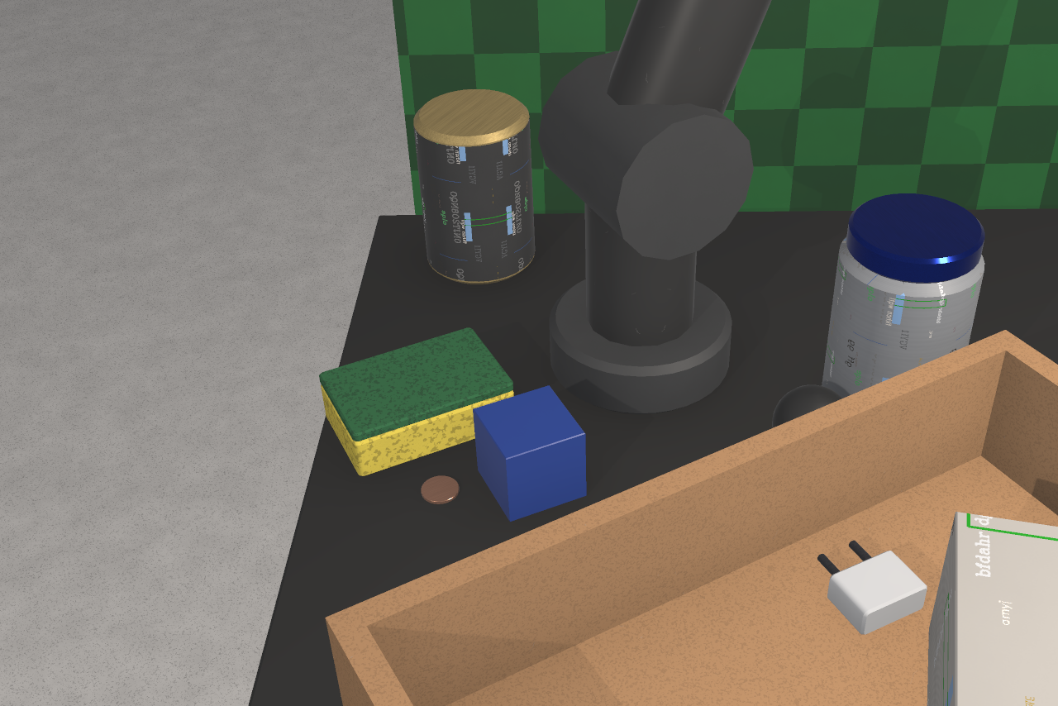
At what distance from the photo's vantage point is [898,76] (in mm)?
1072

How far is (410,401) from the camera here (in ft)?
2.308

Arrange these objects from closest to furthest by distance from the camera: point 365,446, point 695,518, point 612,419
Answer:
point 695,518 < point 365,446 < point 612,419

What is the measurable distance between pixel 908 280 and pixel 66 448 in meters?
1.745

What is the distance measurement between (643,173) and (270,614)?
1307 millimetres

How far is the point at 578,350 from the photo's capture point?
0.730 metres

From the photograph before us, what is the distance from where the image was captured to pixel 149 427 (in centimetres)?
212.6

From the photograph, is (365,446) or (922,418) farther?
(365,446)

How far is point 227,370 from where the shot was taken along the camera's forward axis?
7.358 ft

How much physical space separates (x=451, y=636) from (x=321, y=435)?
21.5 centimetres

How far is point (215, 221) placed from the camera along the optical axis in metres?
2.653

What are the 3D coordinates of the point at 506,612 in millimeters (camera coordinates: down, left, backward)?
(115, 10, -562)

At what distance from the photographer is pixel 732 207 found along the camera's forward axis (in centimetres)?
68.0

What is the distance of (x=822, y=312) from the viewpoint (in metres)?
0.809

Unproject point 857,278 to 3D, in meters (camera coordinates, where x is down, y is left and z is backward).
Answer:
(-0.039, -0.170, -0.658)

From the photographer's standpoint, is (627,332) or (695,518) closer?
(695,518)

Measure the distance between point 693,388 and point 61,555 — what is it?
143.8 cm
